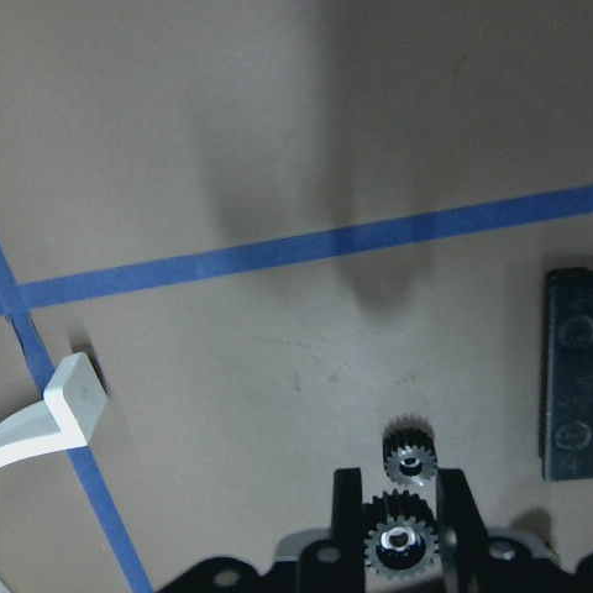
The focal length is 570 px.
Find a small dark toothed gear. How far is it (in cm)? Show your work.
Pixel: (409, 451)
Endpoints: (410, 428), (410, 484)
Size in the image = 484 - 428 = 56 px
Physical size: about 2.1 cm
Depth = focal length * physical size / size in the image = 570 * 2.1 / 56 = 21.4 cm
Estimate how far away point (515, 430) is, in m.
0.216
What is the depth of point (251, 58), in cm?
16.5
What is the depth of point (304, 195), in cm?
18.0
